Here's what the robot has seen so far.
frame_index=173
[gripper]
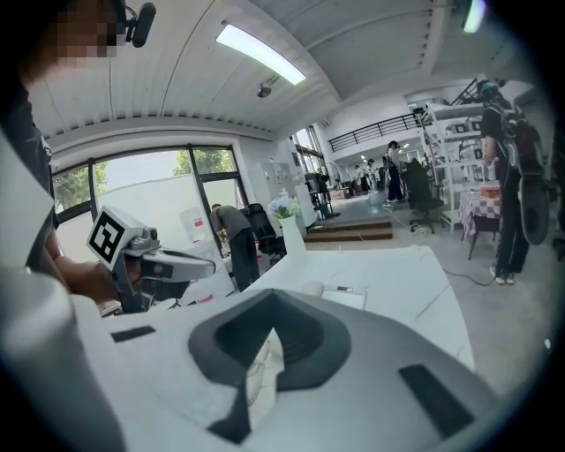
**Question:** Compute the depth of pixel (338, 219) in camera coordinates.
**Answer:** Pixel (338, 219) sits 9.9 ft from the camera.

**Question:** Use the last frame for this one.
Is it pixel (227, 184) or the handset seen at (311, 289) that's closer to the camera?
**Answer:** Weighing pixel (227, 184) against the handset seen at (311, 289) for camera distance, the nearer is the handset seen at (311, 289).

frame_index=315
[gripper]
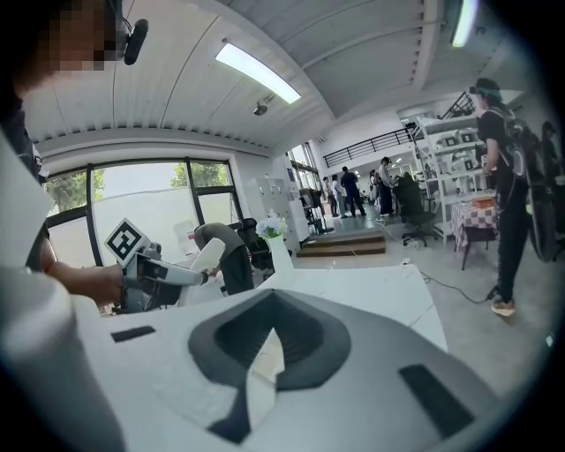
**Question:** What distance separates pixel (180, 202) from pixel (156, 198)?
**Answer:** The Euclidean distance from pixel (180, 202) to pixel (156, 198) measures 1.4 ft.

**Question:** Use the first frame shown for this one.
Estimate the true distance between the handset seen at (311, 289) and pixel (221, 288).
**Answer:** Going straight from the handset seen at (311, 289) to pixel (221, 288) covers 5.7 ft.

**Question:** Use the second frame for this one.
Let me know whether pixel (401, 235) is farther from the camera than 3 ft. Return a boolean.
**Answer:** True

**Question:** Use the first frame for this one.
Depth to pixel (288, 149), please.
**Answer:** In camera coordinates, pixel (288, 149) has a depth of 12.2 ft.

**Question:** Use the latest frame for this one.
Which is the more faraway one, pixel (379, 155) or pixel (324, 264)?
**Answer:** For pixel (379, 155) versus pixel (324, 264), the deeper object is pixel (379, 155).

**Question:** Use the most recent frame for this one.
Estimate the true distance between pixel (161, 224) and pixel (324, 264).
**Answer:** As the crow flies, pixel (161, 224) to pixel (324, 264) is 9.4 ft.

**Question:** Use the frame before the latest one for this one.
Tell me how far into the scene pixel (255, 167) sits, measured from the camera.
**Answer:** From where the picture was taken, pixel (255, 167) is about 7.8 ft away.

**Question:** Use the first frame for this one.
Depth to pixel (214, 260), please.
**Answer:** The camera depth at pixel (214, 260) is 5.5 ft.

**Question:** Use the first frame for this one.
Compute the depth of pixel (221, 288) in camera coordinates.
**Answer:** The range from the camera to pixel (221, 288) is 5.4 ft.

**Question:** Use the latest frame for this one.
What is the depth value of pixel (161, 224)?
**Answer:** Pixel (161, 224) appears at a camera distance of 5.8 ft.

